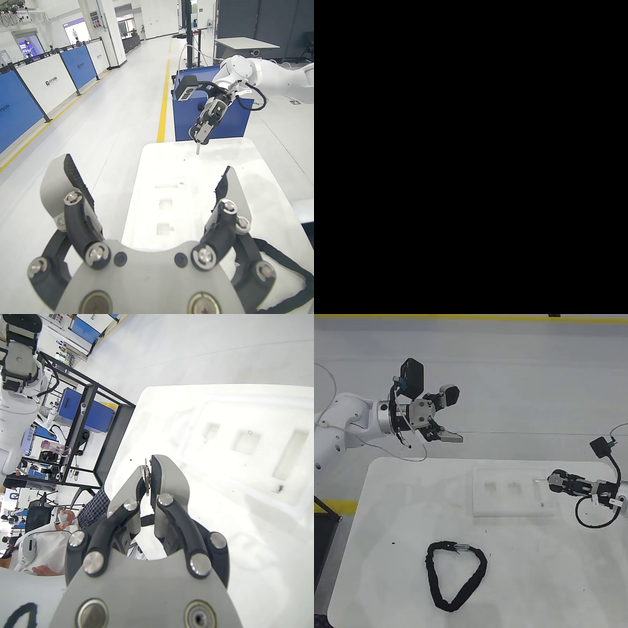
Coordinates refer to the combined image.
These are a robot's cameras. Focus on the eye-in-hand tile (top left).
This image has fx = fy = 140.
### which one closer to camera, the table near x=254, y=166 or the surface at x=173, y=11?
table near x=254, y=166

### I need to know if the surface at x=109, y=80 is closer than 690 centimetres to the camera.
Yes.

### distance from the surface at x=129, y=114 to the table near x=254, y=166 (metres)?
2.30

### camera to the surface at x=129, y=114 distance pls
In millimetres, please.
2565

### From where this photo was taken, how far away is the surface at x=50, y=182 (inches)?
3

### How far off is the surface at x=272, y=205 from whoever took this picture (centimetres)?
50

